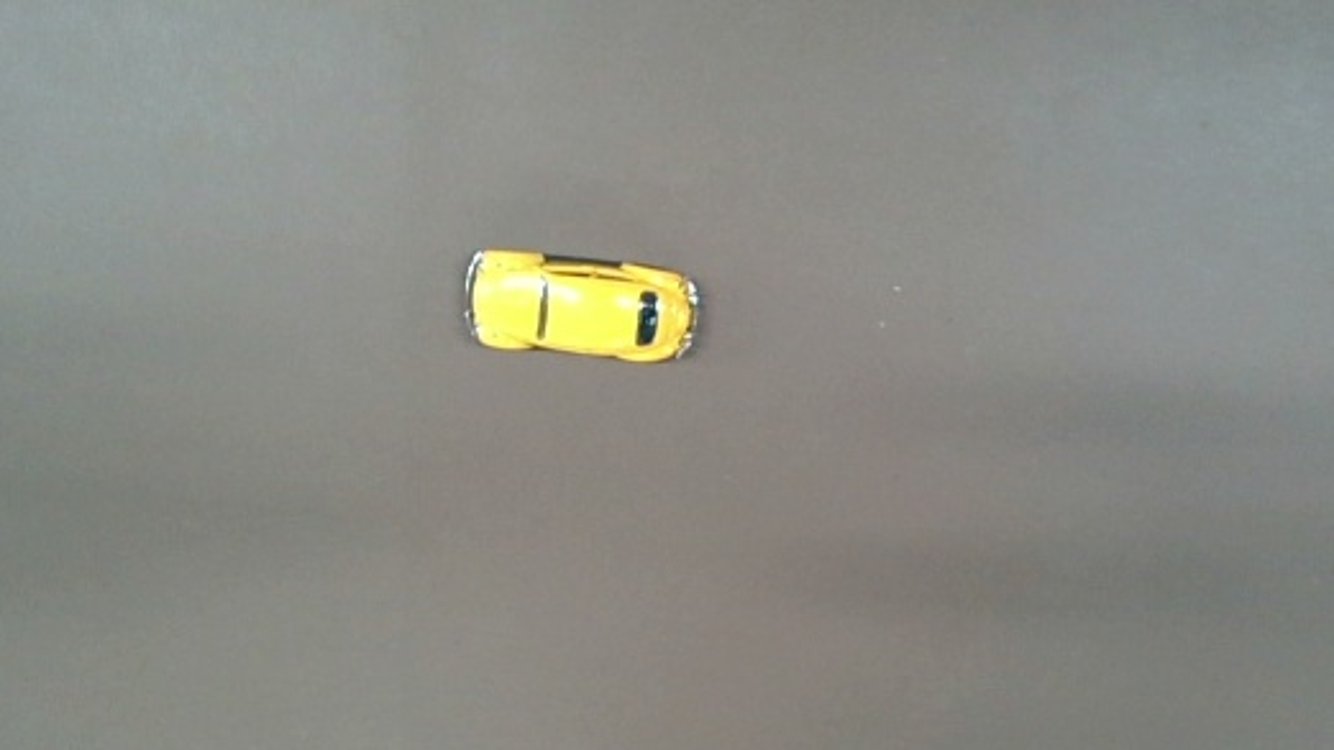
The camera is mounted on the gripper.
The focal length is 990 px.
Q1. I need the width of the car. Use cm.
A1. 4.4

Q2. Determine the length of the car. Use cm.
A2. 11.0

